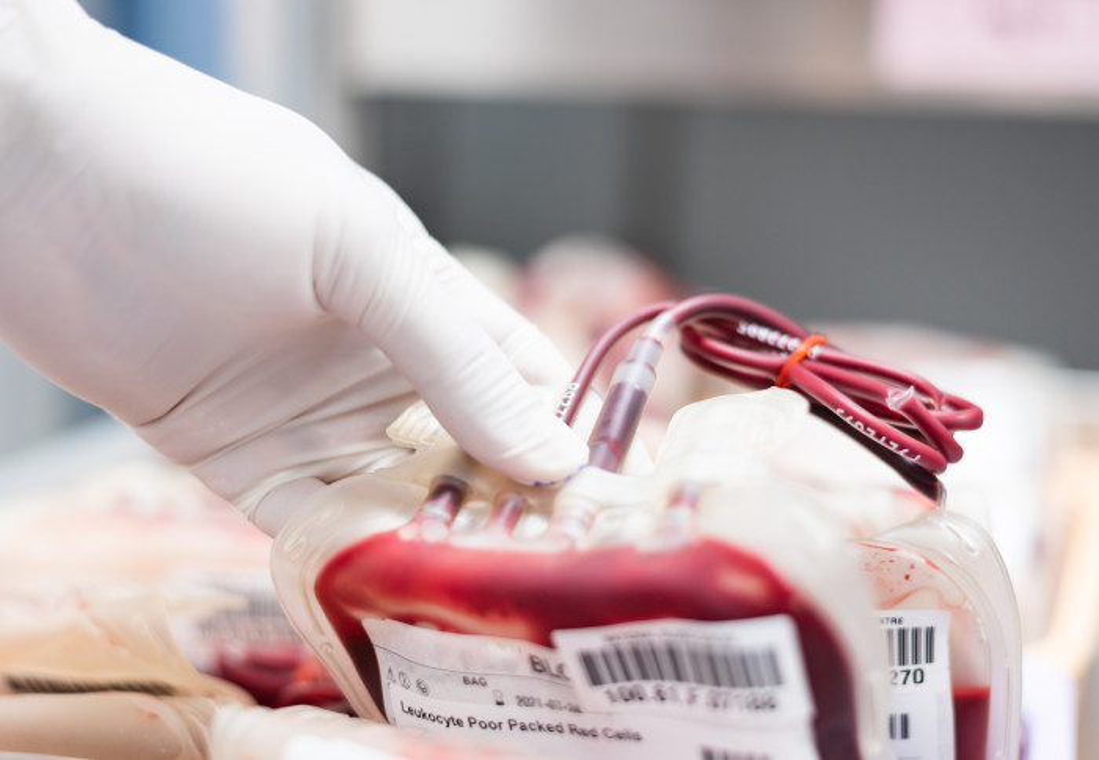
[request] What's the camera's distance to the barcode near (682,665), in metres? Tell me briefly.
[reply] The barcode near (682,665) sits 0.39 m from the camera.
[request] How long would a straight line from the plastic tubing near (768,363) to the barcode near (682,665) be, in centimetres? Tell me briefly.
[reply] distance from the plastic tubing near (768,363) to the barcode near (682,665) is roughly 12 cm
